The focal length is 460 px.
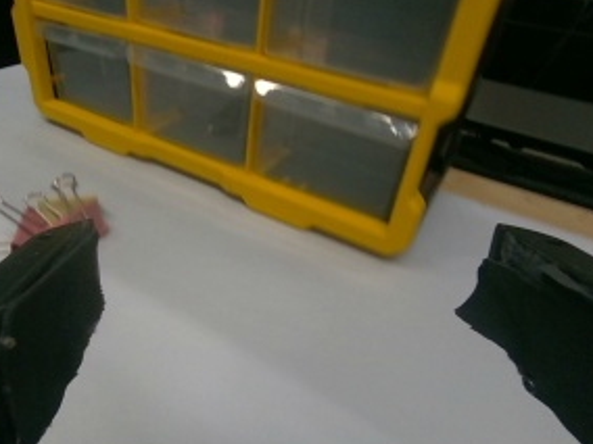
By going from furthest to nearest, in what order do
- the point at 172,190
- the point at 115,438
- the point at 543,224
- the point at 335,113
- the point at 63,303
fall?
the point at 543,224
the point at 172,190
the point at 335,113
the point at 115,438
the point at 63,303

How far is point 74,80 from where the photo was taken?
416 mm

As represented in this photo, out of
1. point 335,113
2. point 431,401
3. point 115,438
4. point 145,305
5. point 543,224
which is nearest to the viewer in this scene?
point 115,438

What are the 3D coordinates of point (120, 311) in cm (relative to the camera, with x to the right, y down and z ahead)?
(-10.7, 5.5, 26.5)

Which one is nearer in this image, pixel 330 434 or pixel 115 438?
pixel 115 438

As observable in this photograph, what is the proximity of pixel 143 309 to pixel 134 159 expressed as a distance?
0.19m

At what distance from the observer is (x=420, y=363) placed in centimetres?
27.0

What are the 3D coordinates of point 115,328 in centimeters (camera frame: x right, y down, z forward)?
(-10.5, 6.2, 25.4)

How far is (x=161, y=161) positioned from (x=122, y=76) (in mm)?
83

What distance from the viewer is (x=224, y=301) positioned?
0.935 ft

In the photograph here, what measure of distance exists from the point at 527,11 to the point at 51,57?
151.5 cm

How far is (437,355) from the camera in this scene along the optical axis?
0.908ft

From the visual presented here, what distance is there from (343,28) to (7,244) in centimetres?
26.7

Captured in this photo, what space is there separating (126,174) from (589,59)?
1.57 metres

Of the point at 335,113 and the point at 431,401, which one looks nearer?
the point at 431,401

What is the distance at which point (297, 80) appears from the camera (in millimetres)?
305

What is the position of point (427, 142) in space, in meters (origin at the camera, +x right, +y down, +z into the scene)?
(0.078, -0.048, 0.285)

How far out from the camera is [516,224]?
41.0 cm

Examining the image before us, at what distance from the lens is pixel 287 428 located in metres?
0.22

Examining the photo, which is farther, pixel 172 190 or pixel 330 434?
pixel 172 190

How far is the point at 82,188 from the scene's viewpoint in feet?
1.19

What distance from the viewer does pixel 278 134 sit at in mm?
342

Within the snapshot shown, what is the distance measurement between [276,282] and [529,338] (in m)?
0.23
